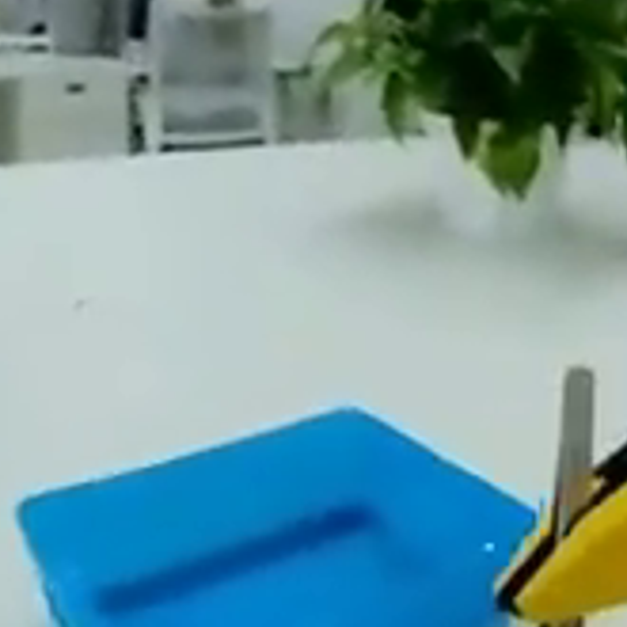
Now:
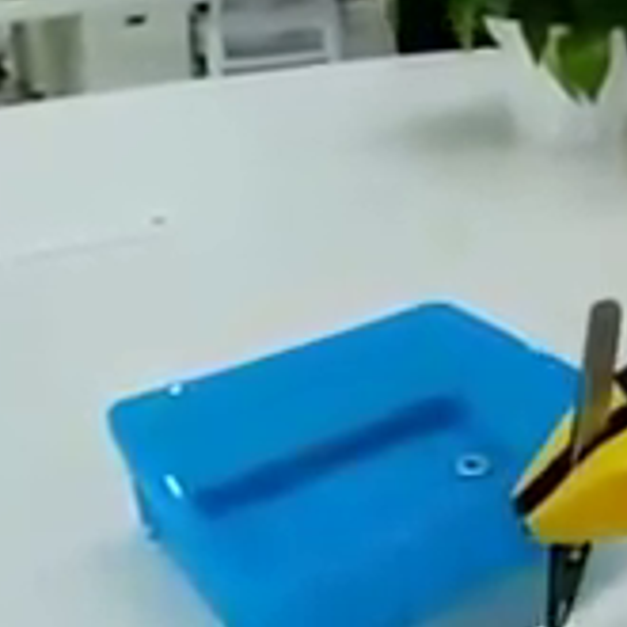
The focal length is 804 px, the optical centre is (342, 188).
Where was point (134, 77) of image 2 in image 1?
[72, 148]
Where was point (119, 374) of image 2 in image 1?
[34, 465]
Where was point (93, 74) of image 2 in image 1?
[30, 141]
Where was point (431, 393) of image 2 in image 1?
[339, 500]
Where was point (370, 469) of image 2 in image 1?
[279, 572]
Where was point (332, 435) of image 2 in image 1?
[243, 536]
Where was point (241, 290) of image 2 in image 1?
[160, 381]
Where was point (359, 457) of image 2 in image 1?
[268, 560]
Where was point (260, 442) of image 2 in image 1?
[170, 542]
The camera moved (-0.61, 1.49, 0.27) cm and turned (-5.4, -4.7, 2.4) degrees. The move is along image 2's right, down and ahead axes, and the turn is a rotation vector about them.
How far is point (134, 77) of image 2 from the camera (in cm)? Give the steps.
Match in image 1: (72, 148)
Lens distortion: too large to triangulate
Depth by eye ≈ 278.2 cm
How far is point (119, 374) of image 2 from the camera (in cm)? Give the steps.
Match in image 1: (34, 465)
Lens distortion: too large to triangulate
Depth by eye ≈ 41.5 cm
